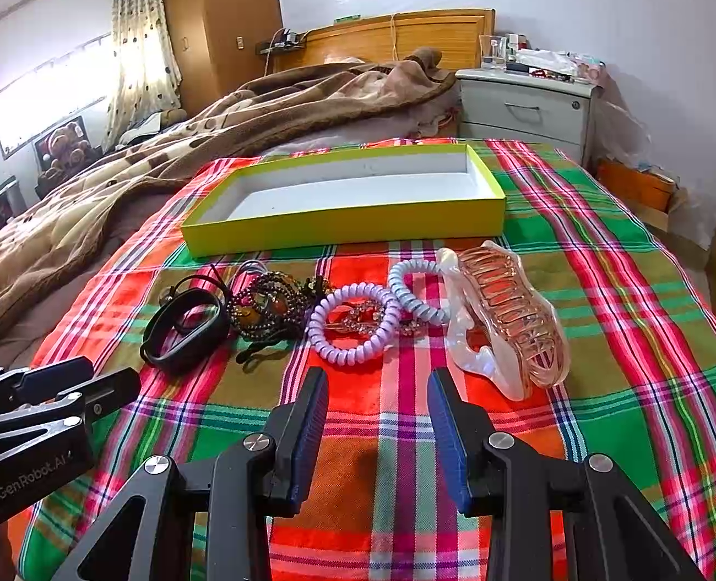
- At which pixel can you see a grey nightstand, and how far away, in cm?
- (x=527, y=105), 74.5 centimeters
- Where in the image can you see the empty yellow box?
- (x=345, y=229)
